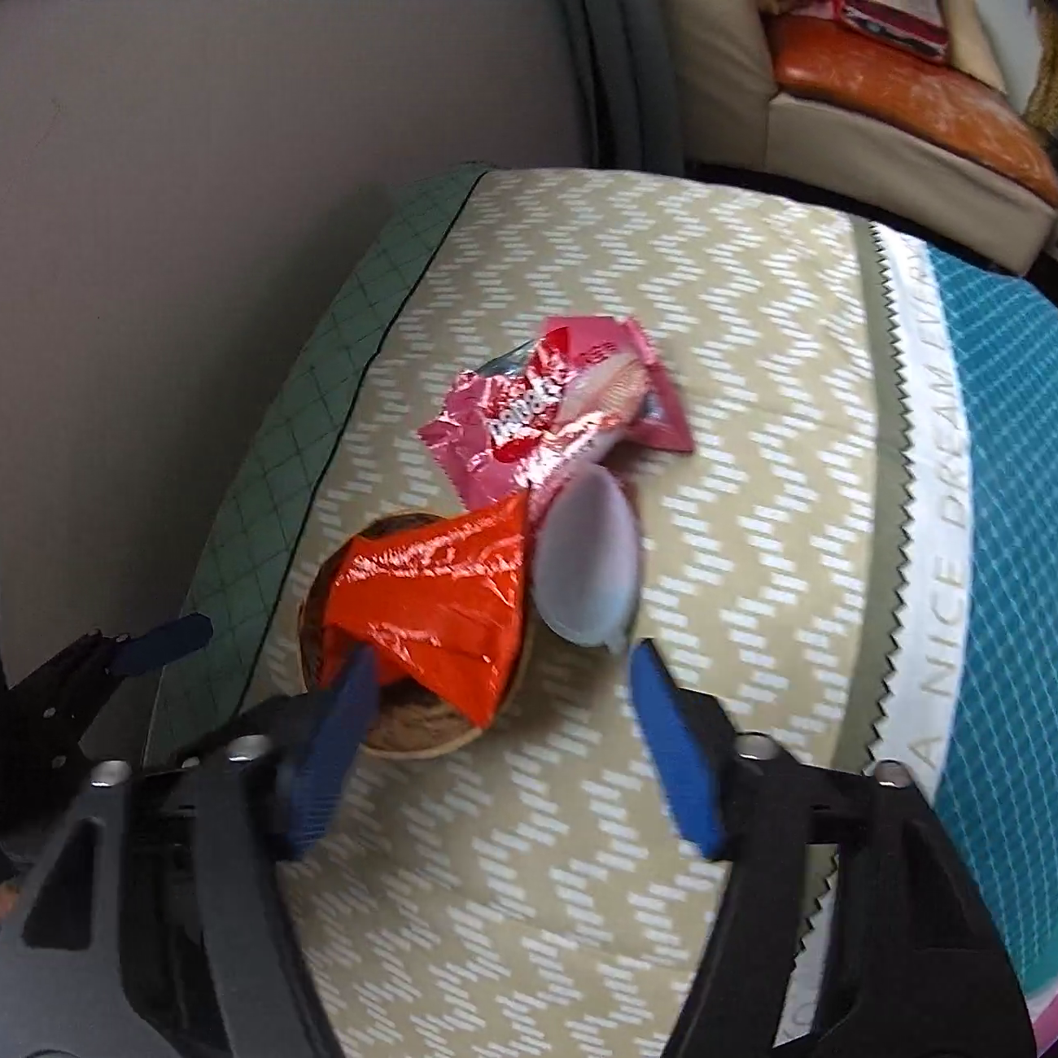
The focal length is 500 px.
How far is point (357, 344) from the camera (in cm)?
28.9
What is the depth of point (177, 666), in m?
0.253
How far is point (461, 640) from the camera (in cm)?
15.8
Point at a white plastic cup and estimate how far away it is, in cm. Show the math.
Location: (589, 541)
Edge pixels: (578, 644), (598, 466)
Size in the image = √((598 − 578)² + (644 − 466)²) = 179 px
Physical size ≈ 7.1 cm
Distance = focal length × physical size / size in the image = 500 × 7.1 / 179 = 19.8 cm
